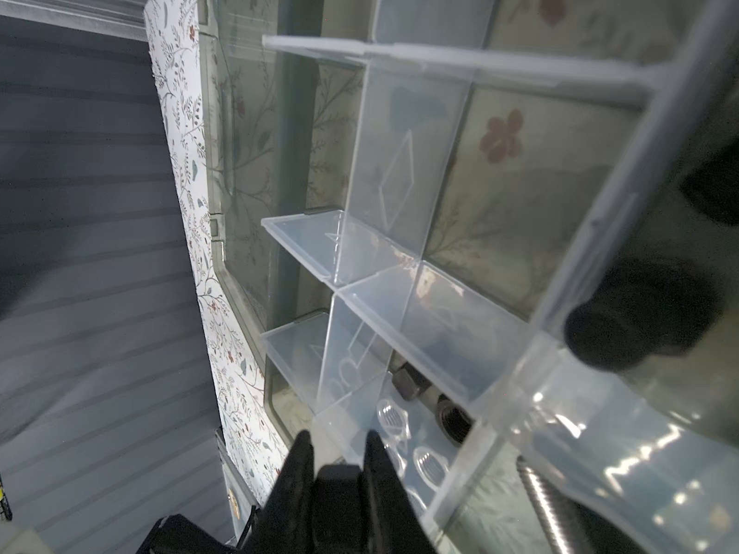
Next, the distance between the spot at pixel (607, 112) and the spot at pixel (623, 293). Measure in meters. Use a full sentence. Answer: As the crow flies, the spot at pixel (607, 112) to the spot at pixel (623, 293) is 0.051 m.
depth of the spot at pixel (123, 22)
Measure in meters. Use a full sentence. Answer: Seen from the camera, the spot at pixel (123, 22) lies at a depth of 0.436 m.
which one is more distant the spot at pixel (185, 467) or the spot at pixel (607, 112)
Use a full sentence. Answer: Between the spot at pixel (185, 467) and the spot at pixel (607, 112), the more distant from the lens is the spot at pixel (185, 467).
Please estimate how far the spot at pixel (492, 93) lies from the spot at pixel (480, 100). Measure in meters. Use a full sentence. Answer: The vector from the spot at pixel (492, 93) to the spot at pixel (480, 100) has a length of 0.005 m.
